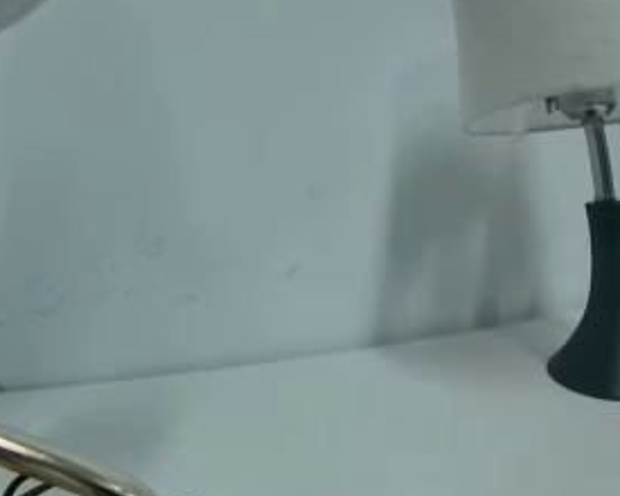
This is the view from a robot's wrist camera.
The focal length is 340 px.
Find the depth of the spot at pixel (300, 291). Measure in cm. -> Around 40.7 centimeters.
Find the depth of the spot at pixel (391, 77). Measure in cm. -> Around 40.6 centimeters.
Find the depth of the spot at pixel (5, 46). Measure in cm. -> Around 36.4 centimeters.
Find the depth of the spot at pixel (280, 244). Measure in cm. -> Around 40.4 centimeters.
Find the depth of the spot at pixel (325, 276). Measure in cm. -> Around 40.9 centimeters.
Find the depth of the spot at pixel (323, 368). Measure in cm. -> Around 35.6 centimeters.
